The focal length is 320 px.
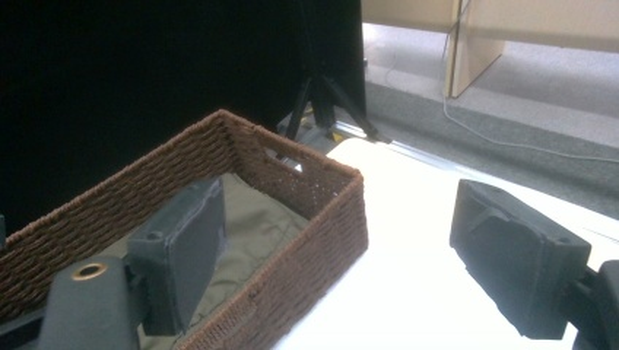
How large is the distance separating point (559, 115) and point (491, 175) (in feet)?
1.73

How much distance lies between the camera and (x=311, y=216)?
438 mm

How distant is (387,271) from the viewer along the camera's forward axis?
1.179ft

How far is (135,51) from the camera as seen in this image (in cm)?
98.9

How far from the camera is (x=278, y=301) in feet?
0.96

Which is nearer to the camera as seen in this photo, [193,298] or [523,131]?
[193,298]

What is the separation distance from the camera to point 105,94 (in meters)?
0.98

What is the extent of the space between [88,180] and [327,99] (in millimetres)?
1059

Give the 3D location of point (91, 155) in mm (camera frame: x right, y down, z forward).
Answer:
(-702, -63, 1016)

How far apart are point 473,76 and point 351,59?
83.0cm

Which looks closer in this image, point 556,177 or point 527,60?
point 556,177

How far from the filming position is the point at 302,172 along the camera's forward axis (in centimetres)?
38.3

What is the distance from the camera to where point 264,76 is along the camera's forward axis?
1378mm

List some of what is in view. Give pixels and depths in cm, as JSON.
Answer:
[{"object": "basket", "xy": [307, 241], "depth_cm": 28.1}, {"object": "cloth", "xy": [256, 219], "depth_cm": 40.7}]

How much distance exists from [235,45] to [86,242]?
100.0cm

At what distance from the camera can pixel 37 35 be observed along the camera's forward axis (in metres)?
0.82

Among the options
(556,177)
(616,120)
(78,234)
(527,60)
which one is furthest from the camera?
(527,60)

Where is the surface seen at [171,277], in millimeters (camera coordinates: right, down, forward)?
(-29, 22, 66)
